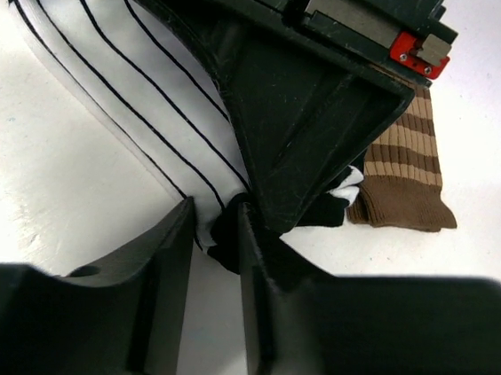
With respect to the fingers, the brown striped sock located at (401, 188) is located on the right.
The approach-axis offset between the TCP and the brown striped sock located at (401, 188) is 39 mm.
